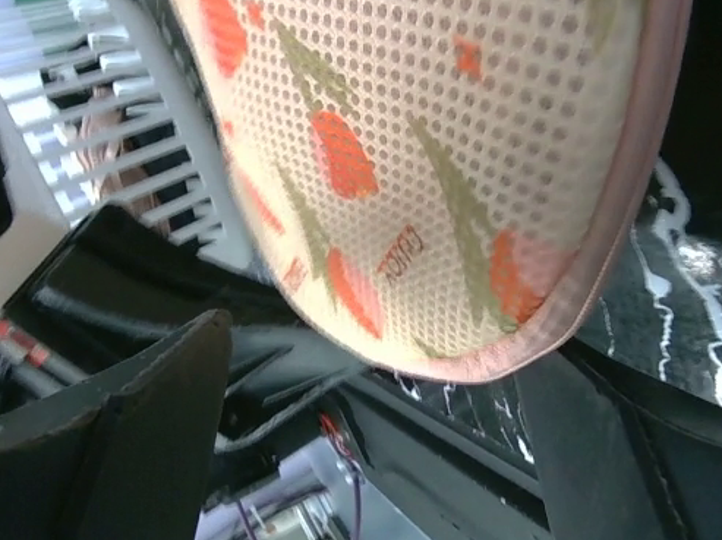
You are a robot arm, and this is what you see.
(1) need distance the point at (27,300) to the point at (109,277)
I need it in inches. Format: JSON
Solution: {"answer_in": 1}
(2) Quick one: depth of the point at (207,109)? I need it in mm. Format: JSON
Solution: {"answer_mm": 430}
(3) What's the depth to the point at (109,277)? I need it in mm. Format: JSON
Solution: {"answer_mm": 208}
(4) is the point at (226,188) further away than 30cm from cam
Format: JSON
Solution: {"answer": true}
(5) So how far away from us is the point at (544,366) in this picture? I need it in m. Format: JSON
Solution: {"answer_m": 0.12}
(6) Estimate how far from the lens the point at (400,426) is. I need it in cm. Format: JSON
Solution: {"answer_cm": 41}
